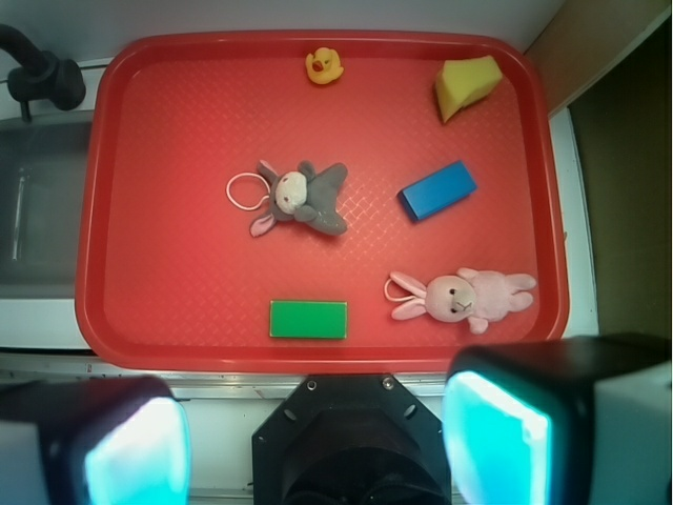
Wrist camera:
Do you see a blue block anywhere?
yes
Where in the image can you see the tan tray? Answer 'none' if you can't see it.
none
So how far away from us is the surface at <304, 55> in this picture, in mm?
314
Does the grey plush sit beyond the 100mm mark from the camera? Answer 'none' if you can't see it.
yes
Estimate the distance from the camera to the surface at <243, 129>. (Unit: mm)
307
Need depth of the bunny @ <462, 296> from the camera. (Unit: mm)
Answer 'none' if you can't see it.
261
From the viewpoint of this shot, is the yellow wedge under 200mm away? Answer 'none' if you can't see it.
no
